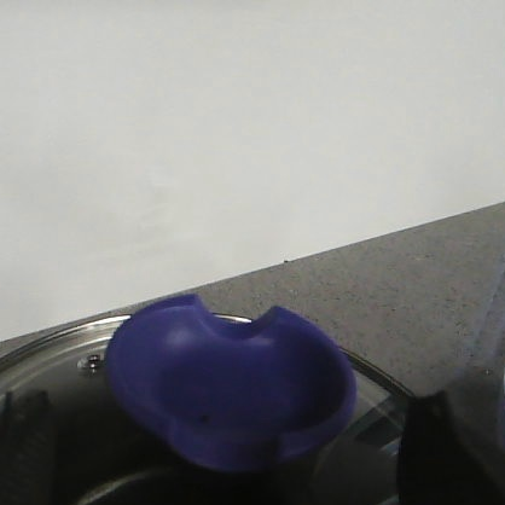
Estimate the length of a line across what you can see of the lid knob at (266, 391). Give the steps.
Real span ~ 5.9 cm
Edges: (106, 368), (354, 405)
Span in pixels = sqrt((354 - 106)**2 + (405 - 368)**2) = 251 px
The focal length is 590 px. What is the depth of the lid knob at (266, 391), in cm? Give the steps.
Depth = focal length * real span / span in pixels = 590 * 5.9 / 251 = 13.9 cm
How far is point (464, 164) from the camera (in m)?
0.63
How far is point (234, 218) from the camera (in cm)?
49.3
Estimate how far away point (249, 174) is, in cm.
47.7
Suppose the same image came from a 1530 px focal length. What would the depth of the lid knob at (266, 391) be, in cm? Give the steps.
Depth = focal length * real span / span in pixels = 1530 * 5.9 / 251 = 36.0 cm
